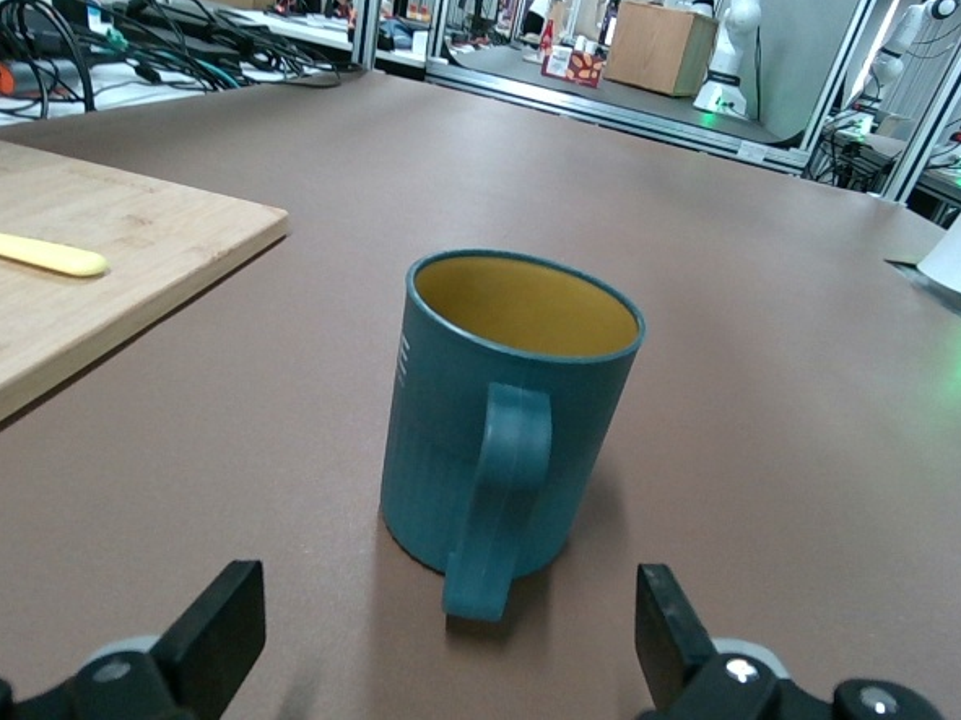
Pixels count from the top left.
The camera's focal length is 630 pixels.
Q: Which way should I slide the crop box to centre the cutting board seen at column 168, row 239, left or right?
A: left
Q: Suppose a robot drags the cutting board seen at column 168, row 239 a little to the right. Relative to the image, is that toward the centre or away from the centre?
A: toward the centre
